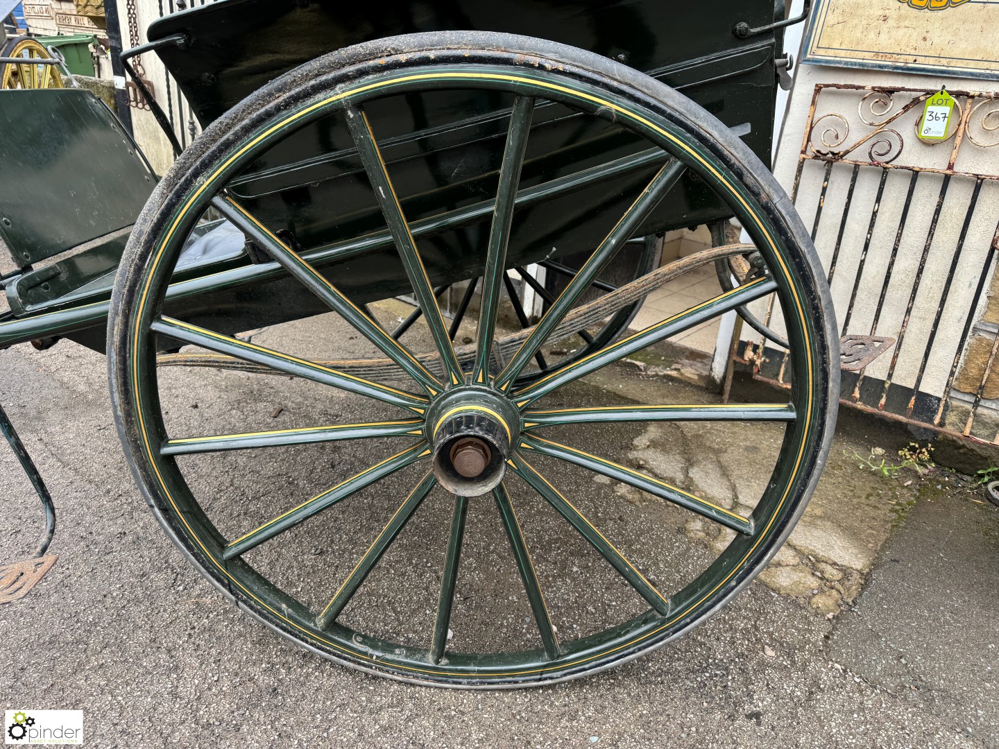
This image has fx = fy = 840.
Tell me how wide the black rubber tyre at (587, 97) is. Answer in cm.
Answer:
112.5 centimeters
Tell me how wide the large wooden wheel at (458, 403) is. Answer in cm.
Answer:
124.8 centimeters
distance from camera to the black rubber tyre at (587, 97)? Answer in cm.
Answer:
120.8 centimeters
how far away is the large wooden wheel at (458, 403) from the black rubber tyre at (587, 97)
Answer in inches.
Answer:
20.6 inches
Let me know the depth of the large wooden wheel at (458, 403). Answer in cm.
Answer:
140.5 centimeters
